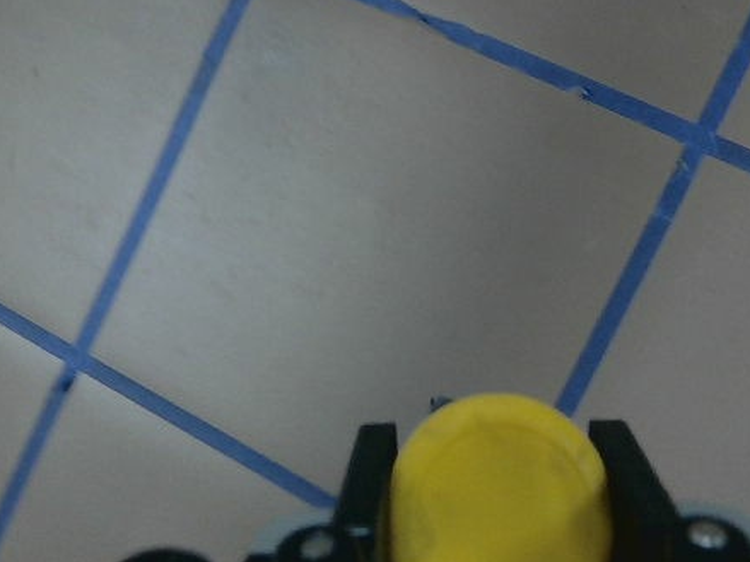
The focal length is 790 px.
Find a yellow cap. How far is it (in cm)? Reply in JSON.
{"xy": [499, 484], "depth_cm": 14.2}
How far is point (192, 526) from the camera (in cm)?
41.5
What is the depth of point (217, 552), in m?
0.412
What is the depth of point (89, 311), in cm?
42.7
